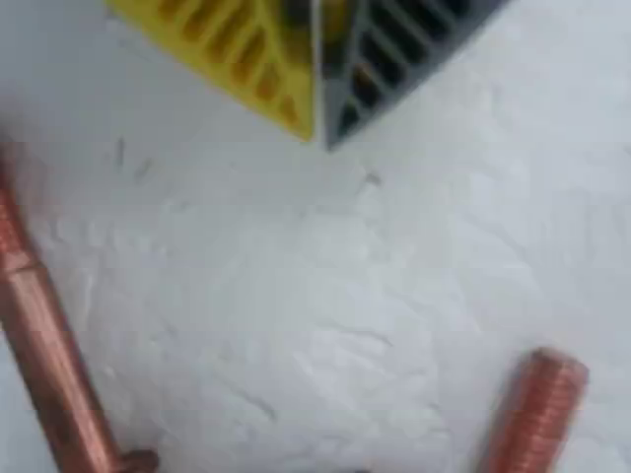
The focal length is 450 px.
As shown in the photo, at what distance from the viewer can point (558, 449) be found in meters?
0.15

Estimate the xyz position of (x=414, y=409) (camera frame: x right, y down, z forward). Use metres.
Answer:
(0.037, 0.060, 0.151)

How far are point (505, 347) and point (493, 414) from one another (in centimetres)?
2.3

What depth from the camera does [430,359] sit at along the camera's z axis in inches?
6.07

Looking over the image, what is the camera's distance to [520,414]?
0.15 m

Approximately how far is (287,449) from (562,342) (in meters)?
0.10

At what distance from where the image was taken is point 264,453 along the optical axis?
0.475 ft

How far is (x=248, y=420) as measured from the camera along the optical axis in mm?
147

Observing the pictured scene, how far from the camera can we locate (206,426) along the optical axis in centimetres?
14.6

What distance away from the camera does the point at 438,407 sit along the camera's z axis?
0.15 meters

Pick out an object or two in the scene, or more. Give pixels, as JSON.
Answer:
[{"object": "bolt shank", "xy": [44, 356]}]

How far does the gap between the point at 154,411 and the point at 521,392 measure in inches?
4.79

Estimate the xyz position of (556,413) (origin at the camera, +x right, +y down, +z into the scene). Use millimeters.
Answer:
(82, 59, 146)

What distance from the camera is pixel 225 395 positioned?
0.489 feet
